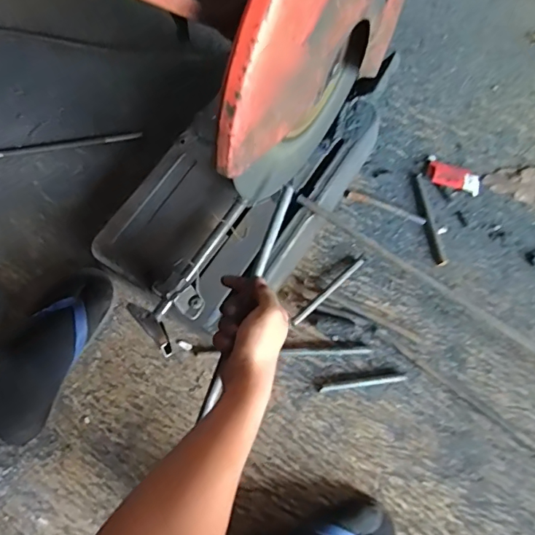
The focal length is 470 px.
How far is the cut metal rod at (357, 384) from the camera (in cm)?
66.6
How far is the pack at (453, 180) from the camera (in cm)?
77.8
